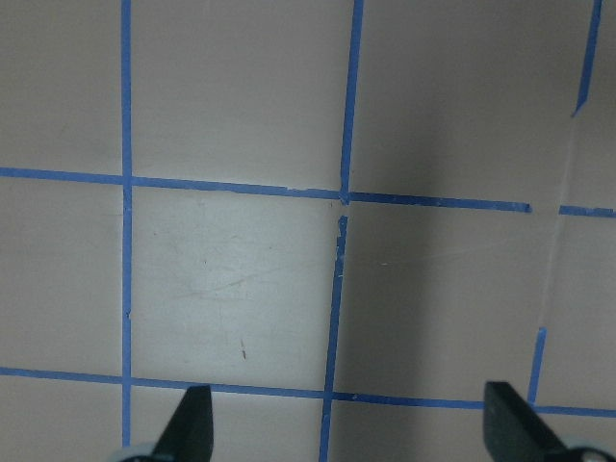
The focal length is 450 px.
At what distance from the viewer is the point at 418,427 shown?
1.758 ft

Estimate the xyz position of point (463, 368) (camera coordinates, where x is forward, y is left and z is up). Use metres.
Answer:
(0.522, -0.179, -0.158)

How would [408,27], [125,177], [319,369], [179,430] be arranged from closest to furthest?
[179,430] → [408,27] → [125,177] → [319,369]

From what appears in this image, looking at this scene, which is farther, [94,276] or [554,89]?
[94,276]

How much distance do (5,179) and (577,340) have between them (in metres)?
0.671

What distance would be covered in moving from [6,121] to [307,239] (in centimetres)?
35.0

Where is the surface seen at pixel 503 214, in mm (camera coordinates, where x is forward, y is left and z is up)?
(489, -212, 20)

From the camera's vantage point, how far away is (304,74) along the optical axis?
46.7 cm

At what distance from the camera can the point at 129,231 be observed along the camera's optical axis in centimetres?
49.9

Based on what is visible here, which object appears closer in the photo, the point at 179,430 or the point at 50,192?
the point at 179,430

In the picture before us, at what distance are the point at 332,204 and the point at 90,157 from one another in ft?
0.880

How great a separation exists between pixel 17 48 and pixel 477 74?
0.483 meters

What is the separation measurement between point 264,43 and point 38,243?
0.335m

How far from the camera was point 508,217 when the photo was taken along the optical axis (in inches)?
19.28

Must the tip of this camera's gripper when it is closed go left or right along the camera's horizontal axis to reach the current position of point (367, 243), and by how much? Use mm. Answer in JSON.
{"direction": "right", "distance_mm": 51}

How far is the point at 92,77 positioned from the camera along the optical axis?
471mm

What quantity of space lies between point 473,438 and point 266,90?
0.470 m

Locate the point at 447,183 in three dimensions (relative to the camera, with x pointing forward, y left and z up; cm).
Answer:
(48.5, -14.8, 5.4)

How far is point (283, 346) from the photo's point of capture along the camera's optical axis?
0.520 metres

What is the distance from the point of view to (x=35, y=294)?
1.686 ft

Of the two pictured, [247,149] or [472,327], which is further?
[472,327]

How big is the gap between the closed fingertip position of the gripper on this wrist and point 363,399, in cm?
39.9

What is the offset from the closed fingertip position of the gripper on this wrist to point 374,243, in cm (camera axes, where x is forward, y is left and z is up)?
(33.8, -5.9, 4.5)

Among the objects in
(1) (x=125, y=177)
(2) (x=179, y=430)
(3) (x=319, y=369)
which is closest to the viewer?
(2) (x=179, y=430)

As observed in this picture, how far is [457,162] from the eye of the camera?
480mm

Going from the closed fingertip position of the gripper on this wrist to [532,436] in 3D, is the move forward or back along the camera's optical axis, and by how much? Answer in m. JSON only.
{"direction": "back", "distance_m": 0.048}

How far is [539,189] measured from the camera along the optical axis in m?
0.484
